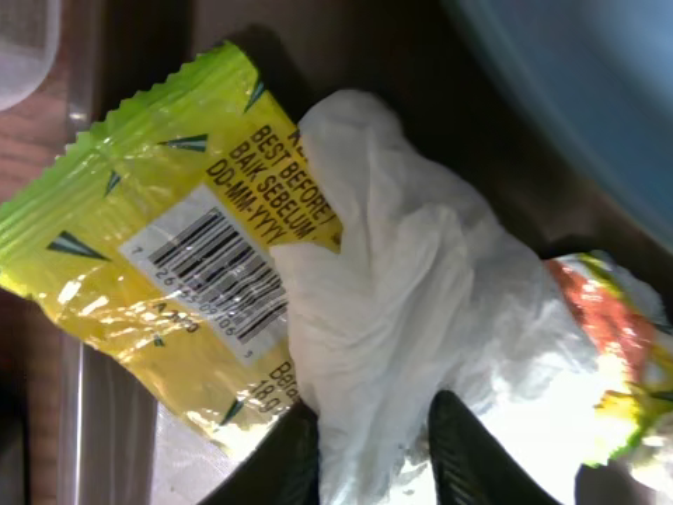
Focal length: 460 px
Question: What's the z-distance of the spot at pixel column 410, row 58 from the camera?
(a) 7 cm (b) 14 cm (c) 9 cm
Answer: (c)

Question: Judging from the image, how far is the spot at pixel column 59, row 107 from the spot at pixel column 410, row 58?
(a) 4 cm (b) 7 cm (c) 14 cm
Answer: (b)

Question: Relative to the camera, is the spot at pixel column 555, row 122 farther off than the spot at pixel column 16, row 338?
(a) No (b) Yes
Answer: (a)

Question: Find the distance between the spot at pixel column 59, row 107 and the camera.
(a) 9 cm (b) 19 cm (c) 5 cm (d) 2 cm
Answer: (a)

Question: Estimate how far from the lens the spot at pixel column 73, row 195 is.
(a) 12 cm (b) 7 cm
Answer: (b)

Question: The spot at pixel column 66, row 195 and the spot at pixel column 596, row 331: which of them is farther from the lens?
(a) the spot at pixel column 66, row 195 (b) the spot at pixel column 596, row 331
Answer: (b)

